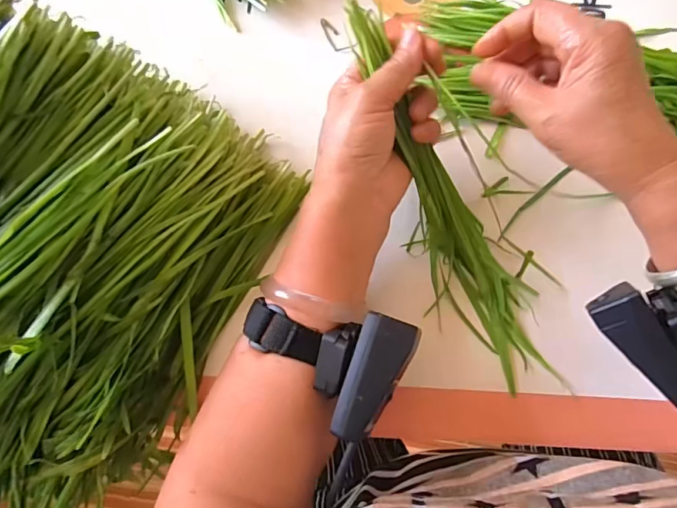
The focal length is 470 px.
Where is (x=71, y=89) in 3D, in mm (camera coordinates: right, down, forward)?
(-161, -99, 286)

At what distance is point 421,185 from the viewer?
1.069 feet

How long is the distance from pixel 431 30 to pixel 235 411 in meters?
0.34

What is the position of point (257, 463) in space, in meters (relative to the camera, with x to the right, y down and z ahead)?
(-0.043, 0.113, 0.256)

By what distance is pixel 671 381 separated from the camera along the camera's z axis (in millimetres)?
250

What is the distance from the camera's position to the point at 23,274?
269mm

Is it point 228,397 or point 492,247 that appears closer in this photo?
point 228,397

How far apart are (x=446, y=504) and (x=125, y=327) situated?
0.693 ft

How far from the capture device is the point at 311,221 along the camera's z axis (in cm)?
28.1

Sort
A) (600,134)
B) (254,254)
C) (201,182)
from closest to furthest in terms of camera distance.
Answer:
(600,134) → (201,182) → (254,254)

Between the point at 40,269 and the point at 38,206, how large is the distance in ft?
0.12

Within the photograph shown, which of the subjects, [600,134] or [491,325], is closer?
[600,134]

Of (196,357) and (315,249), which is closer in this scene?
(315,249)

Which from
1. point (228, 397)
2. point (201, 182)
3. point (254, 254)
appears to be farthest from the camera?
point (254, 254)

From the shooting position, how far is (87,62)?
0.946 ft

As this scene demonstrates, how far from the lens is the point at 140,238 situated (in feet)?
0.97

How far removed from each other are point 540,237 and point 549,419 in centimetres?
14.0

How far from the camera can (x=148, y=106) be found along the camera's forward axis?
286 mm

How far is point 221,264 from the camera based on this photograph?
1.093 ft

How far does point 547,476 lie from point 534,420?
0.155 ft

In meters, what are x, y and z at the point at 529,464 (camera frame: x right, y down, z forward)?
(0.120, 0.131, 0.289)

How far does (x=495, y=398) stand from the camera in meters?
0.33

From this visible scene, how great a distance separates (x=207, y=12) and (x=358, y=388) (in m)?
0.35
